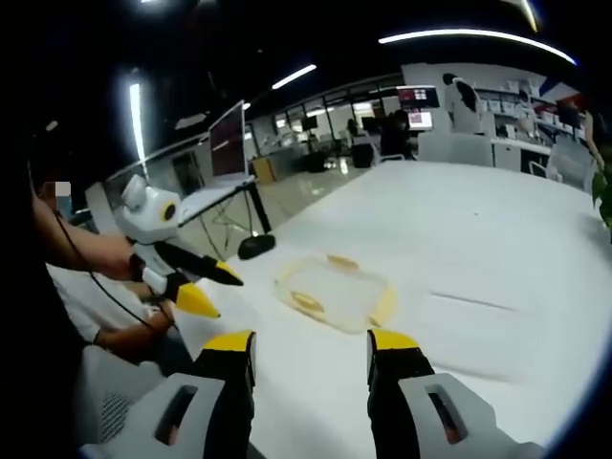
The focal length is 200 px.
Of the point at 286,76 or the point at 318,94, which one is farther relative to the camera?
the point at 318,94

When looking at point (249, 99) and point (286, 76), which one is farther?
point (249, 99)

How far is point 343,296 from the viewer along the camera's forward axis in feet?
0.957

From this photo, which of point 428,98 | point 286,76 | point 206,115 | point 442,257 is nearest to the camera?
point 442,257

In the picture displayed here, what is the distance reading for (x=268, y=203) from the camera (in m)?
3.443

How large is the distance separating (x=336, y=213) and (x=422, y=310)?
384mm

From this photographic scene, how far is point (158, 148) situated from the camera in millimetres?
3815

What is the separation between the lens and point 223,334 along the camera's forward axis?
0.892ft

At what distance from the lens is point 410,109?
223.7 centimetres

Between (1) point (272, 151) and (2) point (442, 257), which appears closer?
(2) point (442, 257)

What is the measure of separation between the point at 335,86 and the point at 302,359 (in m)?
5.507

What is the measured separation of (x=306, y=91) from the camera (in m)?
4.313

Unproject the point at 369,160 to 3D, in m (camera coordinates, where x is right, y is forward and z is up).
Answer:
(1.157, 3.578, 1.436)

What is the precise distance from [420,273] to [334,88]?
5.354 m

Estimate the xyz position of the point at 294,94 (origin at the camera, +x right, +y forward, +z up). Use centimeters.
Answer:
(-39.8, 441.4, 372.9)

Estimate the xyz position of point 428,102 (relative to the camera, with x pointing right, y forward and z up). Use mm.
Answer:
(1708, 2055, 1890)

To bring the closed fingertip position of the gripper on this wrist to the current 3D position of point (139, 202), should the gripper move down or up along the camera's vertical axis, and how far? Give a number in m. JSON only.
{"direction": "up", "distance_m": 0.096}

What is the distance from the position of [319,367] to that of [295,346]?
0.155ft

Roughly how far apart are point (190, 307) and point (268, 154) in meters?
5.087

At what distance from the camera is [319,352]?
0.715 ft

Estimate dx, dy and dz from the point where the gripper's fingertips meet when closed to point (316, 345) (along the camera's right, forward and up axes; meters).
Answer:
(-0.001, 0.100, -0.083)

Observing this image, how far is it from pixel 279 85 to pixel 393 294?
5.108 meters

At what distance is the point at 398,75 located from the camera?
11.045ft

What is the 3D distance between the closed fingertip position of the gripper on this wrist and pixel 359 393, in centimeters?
12.1

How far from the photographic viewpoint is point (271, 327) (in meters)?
0.271

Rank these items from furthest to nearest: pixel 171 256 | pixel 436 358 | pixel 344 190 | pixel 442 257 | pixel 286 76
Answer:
pixel 286 76 → pixel 344 190 → pixel 442 257 → pixel 171 256 → pixel 436 358

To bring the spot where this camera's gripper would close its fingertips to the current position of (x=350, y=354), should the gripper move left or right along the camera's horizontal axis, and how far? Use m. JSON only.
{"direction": "right", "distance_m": 0.037}
